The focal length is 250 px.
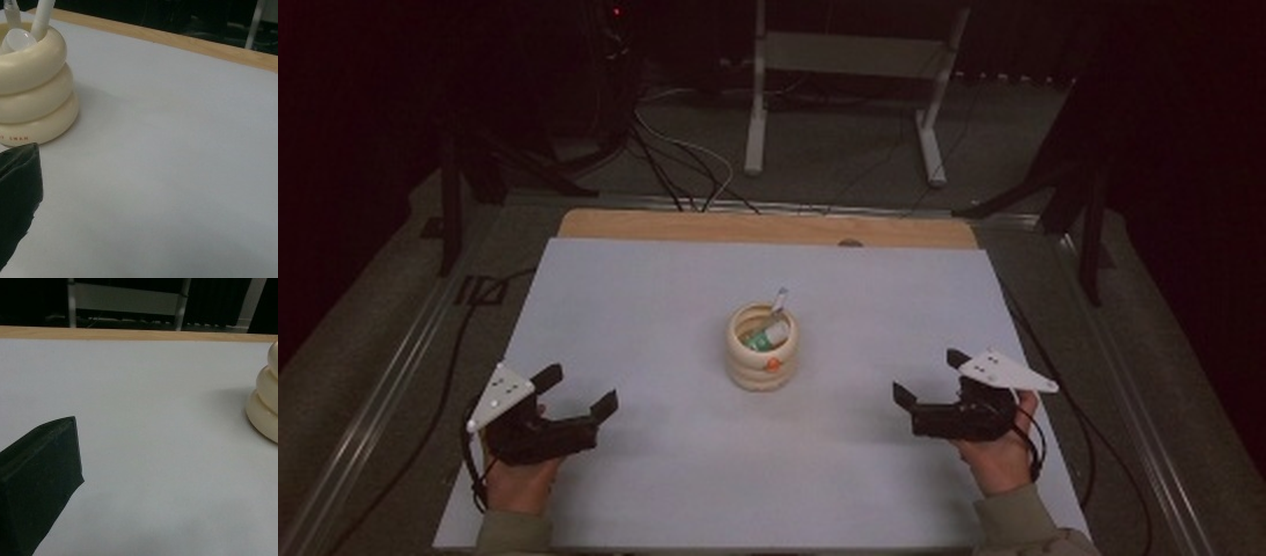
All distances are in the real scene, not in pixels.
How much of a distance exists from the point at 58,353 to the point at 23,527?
0.327 metres

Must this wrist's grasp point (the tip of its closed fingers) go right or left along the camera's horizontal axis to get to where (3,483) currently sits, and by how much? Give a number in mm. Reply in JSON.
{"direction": "left", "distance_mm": 58}

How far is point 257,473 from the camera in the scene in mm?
227

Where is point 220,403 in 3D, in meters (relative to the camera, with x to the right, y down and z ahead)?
(0.105, -0.017, 0.314)

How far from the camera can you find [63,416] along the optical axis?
0.866 ft

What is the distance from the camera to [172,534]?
175 mm

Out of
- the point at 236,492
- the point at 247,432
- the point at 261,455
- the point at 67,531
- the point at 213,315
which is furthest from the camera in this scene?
the point at 213,315

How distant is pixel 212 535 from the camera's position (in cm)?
17.6

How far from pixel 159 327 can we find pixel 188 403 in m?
2.135

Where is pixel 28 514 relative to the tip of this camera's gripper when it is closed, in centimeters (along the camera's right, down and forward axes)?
(-5.5, 1.7, -4.2)

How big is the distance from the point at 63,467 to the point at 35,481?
0.038 ft

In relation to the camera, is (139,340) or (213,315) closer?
(139,340)

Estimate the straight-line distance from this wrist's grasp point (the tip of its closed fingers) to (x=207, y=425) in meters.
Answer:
0.172

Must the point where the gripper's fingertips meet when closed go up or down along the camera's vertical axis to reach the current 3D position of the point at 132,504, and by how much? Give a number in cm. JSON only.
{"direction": "down", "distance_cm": 5.8}

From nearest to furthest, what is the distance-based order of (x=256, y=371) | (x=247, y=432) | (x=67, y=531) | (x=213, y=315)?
(x=67, y=531)
(x=247, y=432)
(x=256, y=371)
(x=213, y=315)

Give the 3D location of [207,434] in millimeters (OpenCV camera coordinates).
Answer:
(74, 19, 263)

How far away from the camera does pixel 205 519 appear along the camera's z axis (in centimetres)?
18.6

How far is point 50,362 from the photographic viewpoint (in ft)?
1.130

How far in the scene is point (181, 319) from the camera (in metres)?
1.857

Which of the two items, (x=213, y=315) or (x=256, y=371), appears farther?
(x=213, y=315)

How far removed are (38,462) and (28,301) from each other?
1.893 m

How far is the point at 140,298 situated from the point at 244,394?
163.7 centimetres

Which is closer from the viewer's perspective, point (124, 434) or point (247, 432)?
point (124, 434)

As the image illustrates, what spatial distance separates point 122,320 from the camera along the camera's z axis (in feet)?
7.070

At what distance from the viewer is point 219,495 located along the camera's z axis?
20.4 cm

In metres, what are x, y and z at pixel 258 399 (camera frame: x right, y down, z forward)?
(0.137, -0.021, 0.271)

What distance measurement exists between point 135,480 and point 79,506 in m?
0.047
